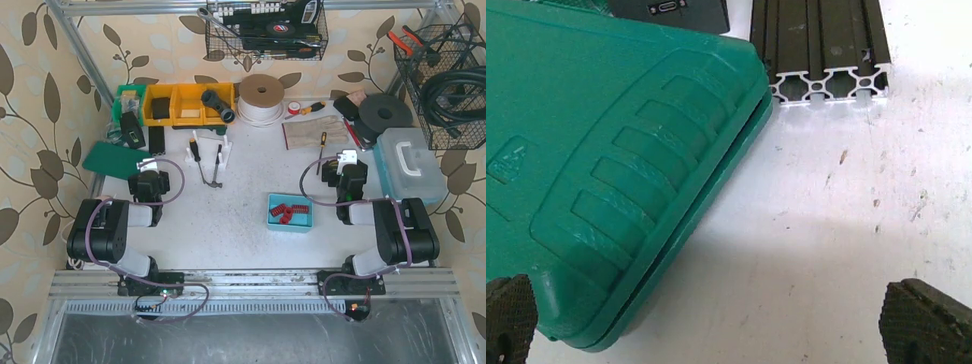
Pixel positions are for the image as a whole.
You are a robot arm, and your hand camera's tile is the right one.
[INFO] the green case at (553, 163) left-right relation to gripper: left
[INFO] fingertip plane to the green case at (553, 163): 53 mm
